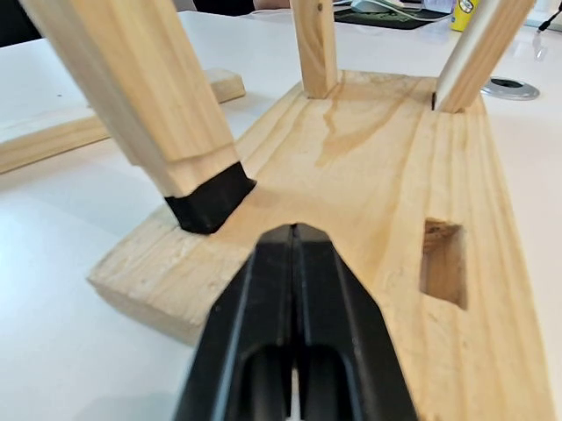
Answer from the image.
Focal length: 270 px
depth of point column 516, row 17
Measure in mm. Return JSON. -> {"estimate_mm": 147}
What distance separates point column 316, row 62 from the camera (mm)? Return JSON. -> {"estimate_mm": 197}
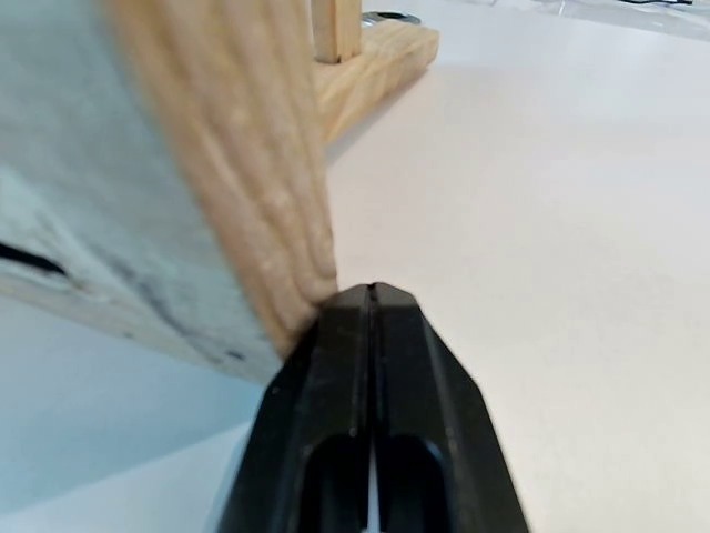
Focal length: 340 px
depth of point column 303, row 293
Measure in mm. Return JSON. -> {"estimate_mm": 74}
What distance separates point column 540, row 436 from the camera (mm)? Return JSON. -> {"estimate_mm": 82}
